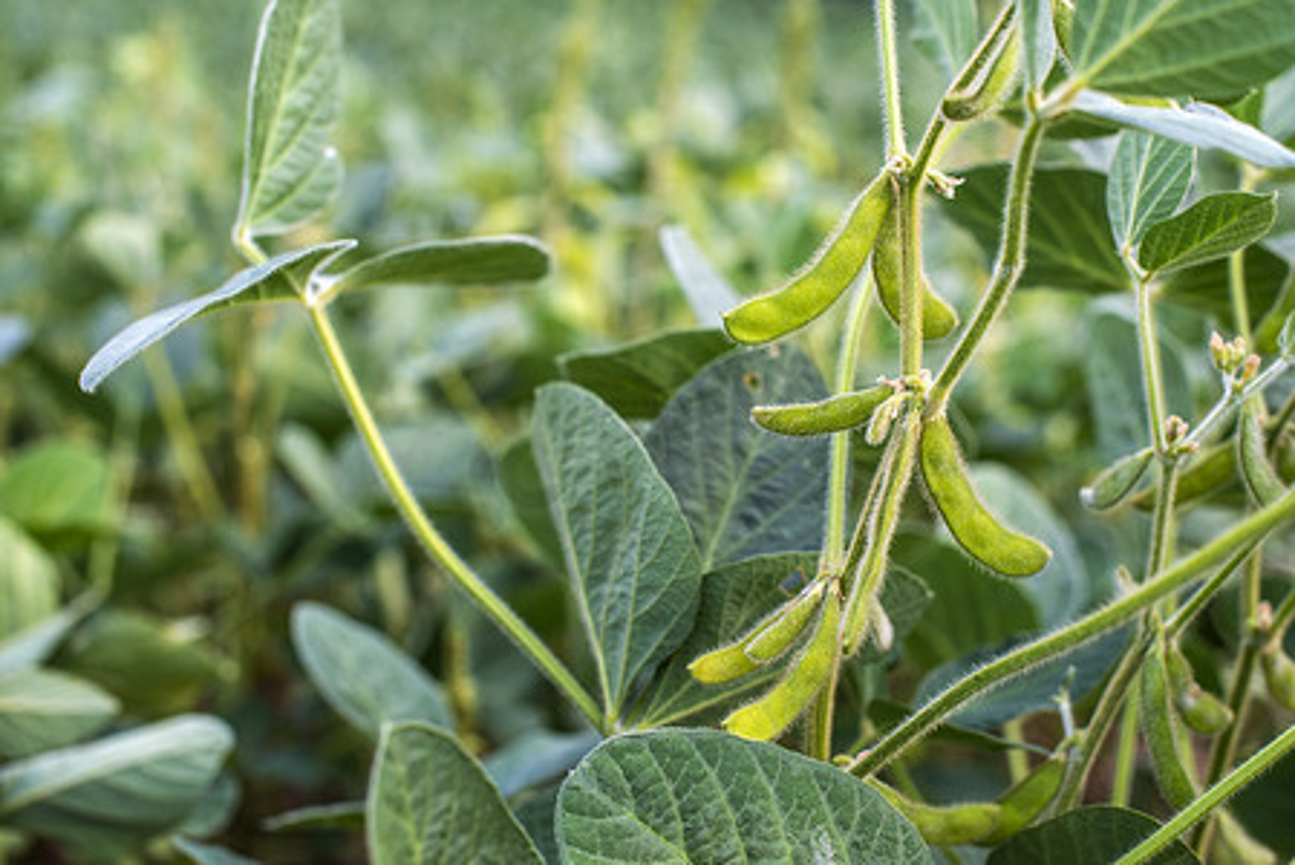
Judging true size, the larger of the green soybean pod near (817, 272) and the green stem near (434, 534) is the green stem.
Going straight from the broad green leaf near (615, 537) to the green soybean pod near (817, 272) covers four inches.
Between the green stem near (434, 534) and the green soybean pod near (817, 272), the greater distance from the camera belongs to the green stem.
